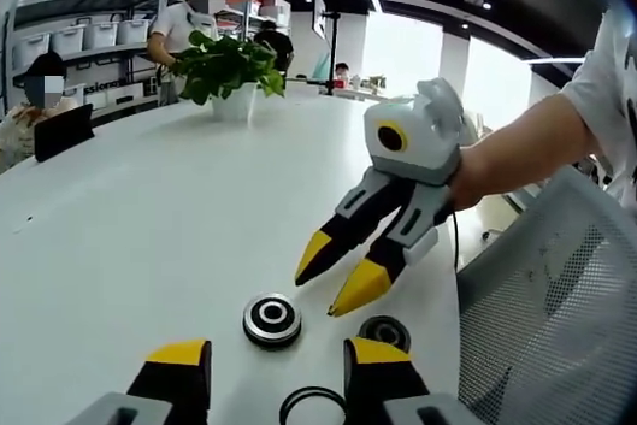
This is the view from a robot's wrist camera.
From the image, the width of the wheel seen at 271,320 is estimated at 4 cm.
